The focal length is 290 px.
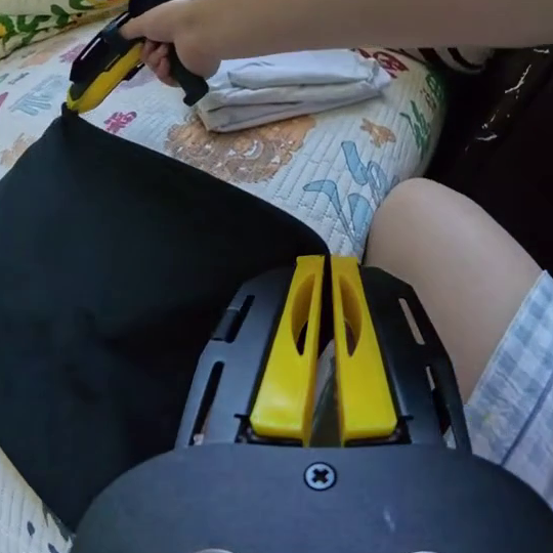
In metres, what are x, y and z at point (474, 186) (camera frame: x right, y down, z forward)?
(0.320, -0.144, 0.379)

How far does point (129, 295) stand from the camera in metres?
0.251

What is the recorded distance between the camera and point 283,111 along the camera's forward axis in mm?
364

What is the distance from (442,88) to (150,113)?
64.2cm

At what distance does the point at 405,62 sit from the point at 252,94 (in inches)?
18.19

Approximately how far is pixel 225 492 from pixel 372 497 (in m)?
0.028

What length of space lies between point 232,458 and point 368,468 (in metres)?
0.028

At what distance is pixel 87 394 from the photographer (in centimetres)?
21.5

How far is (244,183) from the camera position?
329 mm

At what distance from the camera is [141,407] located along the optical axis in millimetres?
222

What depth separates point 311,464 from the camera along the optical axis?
5.2cm

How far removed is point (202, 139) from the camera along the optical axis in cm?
35.6

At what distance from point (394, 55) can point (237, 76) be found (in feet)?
1.541

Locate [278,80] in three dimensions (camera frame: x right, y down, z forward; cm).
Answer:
(-0.7, -27.0, 34.3)

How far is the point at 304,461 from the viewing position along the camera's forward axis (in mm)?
52

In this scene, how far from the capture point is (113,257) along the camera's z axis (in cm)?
26.4

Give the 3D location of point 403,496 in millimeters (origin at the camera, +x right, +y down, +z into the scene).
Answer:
(22, 43, 43)

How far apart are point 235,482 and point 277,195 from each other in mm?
307
